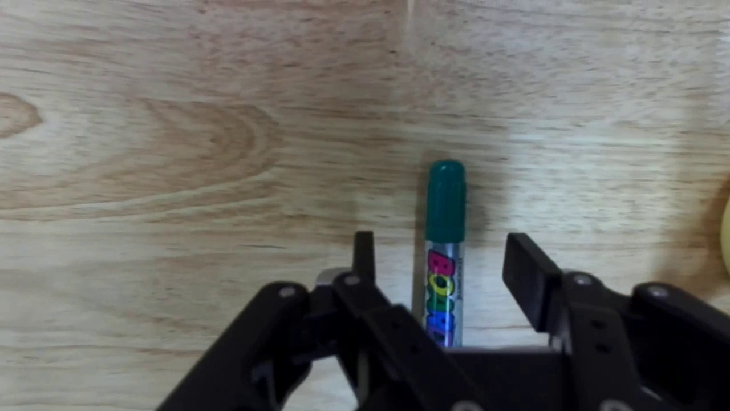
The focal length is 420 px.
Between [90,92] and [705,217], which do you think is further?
[705,217]

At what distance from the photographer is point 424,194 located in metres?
0.19

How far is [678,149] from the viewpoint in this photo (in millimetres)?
193

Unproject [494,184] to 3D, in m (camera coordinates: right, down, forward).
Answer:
(0.057, -0.010, 0.188)

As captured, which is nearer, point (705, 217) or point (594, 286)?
point (594, 286)

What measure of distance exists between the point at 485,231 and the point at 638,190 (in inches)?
2.92

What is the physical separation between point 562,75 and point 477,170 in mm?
55

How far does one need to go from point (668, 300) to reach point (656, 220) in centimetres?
10.3

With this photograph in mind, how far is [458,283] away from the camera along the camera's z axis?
0.570ft

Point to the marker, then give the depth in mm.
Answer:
[445, 250], 171 mm

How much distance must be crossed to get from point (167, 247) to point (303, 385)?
8.7cm

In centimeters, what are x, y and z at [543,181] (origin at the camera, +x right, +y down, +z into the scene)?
(8.0, -1.2, 18.9)

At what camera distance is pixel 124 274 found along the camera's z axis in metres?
0.18

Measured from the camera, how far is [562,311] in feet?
0.35

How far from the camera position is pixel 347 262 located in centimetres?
18.7

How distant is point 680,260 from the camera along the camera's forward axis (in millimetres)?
201

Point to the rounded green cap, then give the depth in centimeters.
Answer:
(445, 200), 17.1 centimeters

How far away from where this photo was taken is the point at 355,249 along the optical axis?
0.15 metres

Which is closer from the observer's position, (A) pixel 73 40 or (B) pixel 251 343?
(B) pixel 251 343
